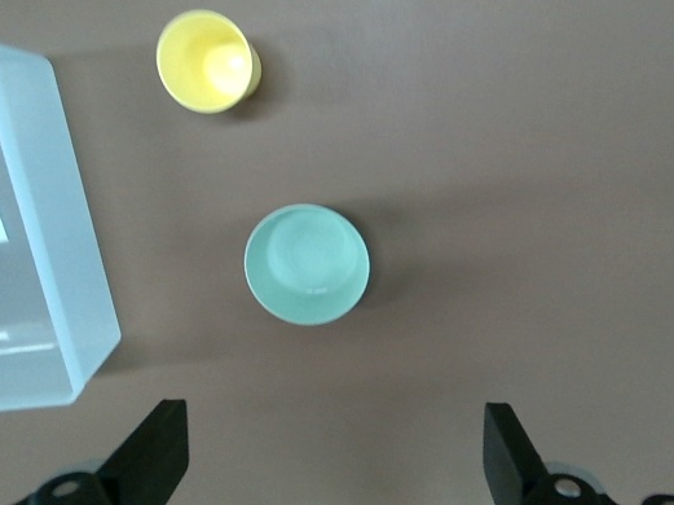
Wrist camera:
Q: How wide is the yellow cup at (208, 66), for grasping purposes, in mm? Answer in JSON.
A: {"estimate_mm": 86}
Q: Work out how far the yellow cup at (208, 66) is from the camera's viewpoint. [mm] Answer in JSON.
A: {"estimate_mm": 469}
